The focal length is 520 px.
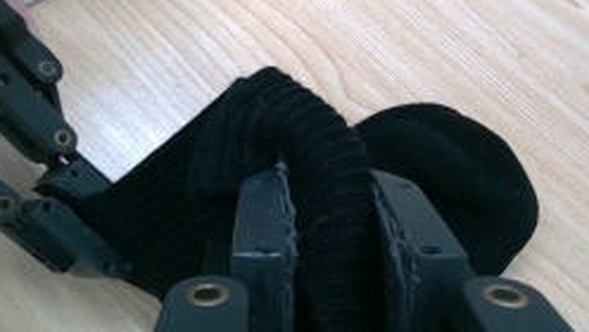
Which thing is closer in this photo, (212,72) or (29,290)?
(29,290)

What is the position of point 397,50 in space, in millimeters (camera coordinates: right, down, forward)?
(53, -60, 271)

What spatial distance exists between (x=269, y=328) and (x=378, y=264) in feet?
0.071

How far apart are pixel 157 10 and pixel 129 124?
73 mm

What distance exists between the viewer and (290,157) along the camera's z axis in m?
0.095

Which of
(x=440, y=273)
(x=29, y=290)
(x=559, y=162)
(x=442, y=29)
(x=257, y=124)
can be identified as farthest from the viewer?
(x=442, y=29)

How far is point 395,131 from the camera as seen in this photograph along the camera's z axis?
223 mm

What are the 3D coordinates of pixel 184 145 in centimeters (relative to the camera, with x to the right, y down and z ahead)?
(-2.8, -0.5, 13.2)

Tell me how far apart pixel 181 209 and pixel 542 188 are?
0.171 meters

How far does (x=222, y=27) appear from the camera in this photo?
0.870 feet

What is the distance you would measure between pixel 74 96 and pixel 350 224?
187 millimetres

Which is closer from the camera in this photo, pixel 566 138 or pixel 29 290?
pixel 29 290

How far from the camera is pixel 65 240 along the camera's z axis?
154 mm

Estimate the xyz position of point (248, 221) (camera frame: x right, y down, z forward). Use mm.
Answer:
(-7, 9, 80)

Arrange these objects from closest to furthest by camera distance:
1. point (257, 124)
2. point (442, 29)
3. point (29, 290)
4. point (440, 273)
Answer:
1. point (440, 273)
2. point (257, 124)
3. point (29, 290)
4. point (442, 29)

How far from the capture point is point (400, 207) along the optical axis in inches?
3.35

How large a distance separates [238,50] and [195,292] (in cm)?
20.7

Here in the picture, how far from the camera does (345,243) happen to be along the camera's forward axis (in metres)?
0.083

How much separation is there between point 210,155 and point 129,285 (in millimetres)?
110

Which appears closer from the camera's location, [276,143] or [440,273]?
[440,273]

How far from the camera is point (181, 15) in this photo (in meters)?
0.266

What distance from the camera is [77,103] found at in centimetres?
23.0

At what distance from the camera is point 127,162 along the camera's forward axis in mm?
218
